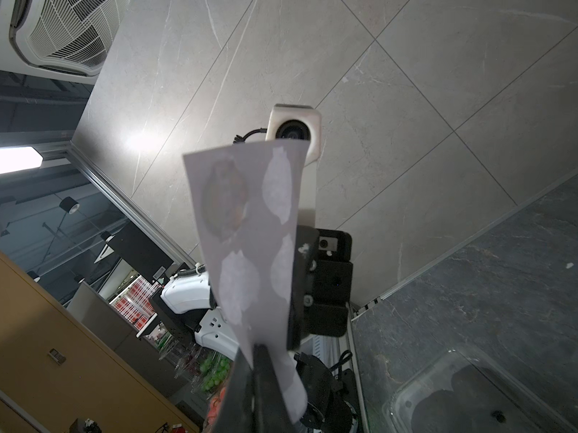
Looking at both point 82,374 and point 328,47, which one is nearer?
point 328,47

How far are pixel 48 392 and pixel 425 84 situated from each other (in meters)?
2.441

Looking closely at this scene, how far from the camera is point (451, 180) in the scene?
23.96 inches

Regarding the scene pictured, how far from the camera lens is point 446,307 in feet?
1.640

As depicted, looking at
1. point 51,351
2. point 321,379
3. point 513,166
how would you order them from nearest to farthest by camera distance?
point 321,379
point 513,166
point 51,351

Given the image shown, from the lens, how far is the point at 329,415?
0.427 m

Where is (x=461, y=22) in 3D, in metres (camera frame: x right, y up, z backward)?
(0.325, 0.347, -0.515)

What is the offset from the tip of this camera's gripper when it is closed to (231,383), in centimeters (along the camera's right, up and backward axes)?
(-0.5, 0.4, 2.3)

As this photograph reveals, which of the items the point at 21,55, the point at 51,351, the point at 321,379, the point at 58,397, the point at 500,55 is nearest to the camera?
the point at 321,379

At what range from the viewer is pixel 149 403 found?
6.058 ft

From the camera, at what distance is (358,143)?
1.959ft

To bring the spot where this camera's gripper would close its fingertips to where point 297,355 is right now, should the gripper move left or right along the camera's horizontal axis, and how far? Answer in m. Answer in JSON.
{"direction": "right", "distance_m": 0.025}

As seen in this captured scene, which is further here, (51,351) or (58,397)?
(51,351)

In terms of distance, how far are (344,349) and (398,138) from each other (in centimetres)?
47.6

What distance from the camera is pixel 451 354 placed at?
34.6 cm

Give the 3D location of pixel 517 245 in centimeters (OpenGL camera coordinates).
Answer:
(40.2, -4.9, -49.3)

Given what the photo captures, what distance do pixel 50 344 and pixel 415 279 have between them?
2344 millimetres

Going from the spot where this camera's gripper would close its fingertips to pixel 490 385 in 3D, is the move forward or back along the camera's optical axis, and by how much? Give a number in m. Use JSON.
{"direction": "forward", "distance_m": 0.206}

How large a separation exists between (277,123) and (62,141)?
81.1 cm

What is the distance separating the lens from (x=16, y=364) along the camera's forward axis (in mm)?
1334

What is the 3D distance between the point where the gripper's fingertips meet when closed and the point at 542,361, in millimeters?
440

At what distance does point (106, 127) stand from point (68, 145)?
0.137m

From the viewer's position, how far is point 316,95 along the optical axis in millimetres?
570

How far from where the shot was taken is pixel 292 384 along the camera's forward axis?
7.2 cm

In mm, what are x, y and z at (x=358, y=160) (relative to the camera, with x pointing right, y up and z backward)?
(161, 126, -610)

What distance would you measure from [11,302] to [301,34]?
95.88 inches

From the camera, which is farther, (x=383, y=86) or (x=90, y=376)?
(x=90, y=376)
